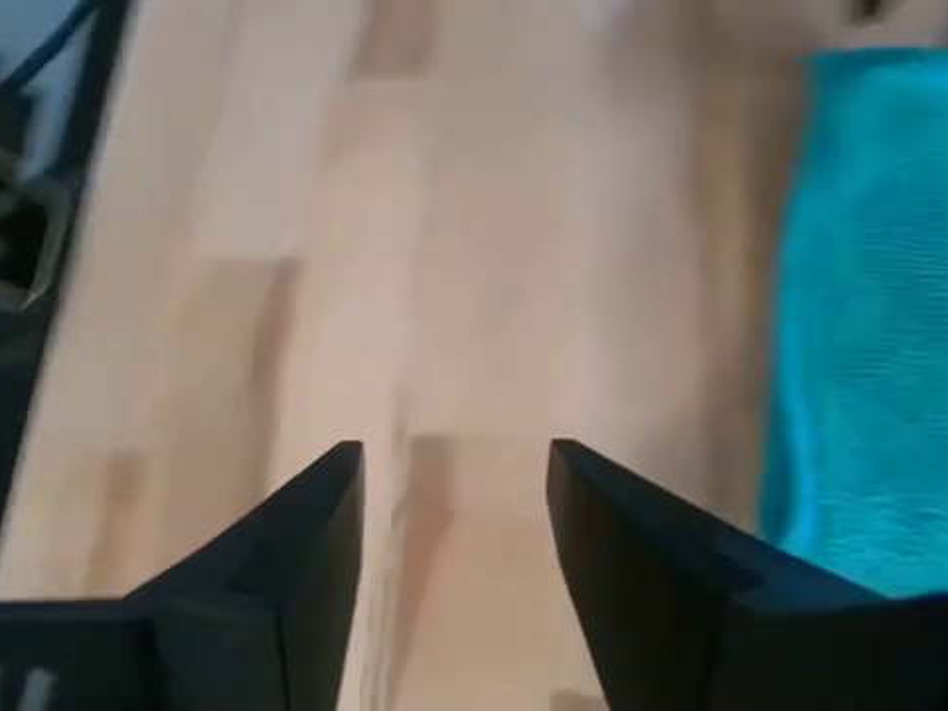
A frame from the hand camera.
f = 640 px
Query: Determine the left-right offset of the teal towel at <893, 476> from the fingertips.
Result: 5 in right
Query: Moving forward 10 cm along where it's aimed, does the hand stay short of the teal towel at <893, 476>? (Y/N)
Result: N
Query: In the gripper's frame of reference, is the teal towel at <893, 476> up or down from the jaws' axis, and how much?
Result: 1 in down
